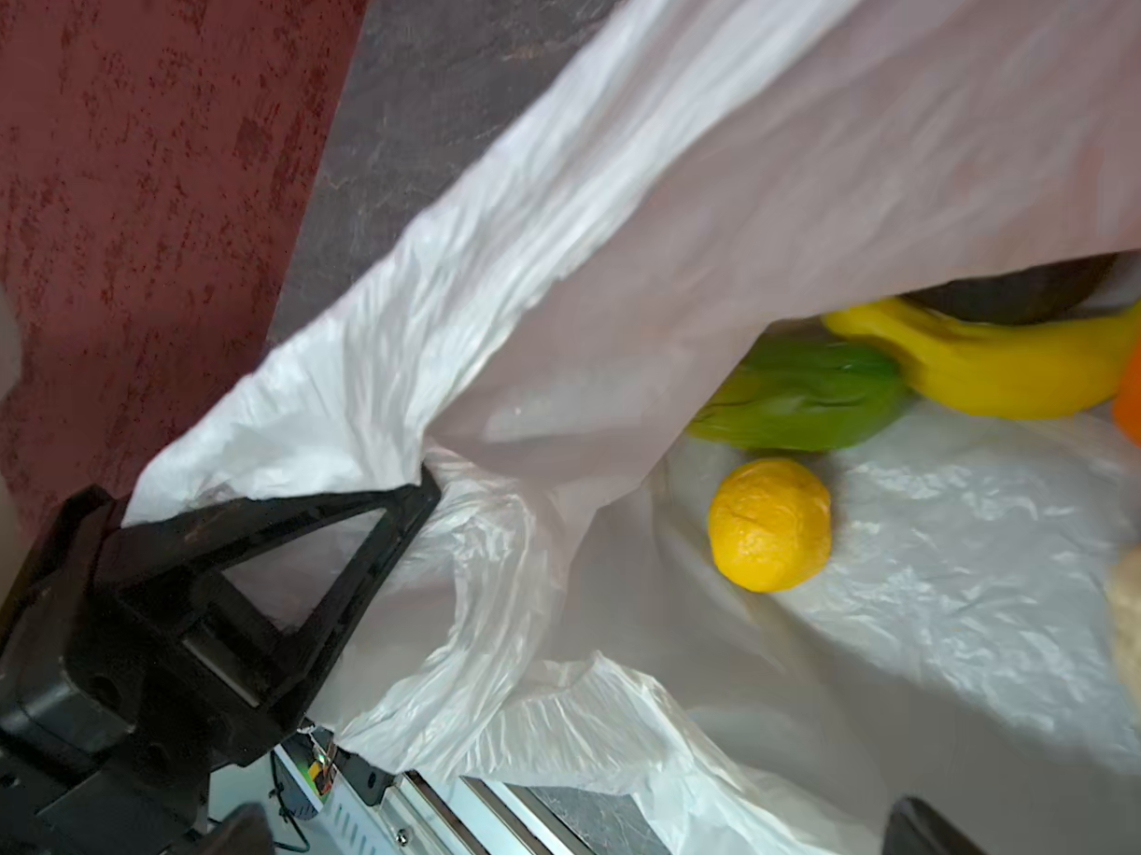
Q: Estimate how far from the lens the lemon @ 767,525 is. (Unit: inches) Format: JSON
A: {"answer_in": 10.3}
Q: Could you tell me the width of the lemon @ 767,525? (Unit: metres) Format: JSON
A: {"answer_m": 0.051}
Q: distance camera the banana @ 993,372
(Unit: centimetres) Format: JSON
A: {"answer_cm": 23.5}
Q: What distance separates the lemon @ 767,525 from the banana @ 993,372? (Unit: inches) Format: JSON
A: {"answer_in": 3.8}
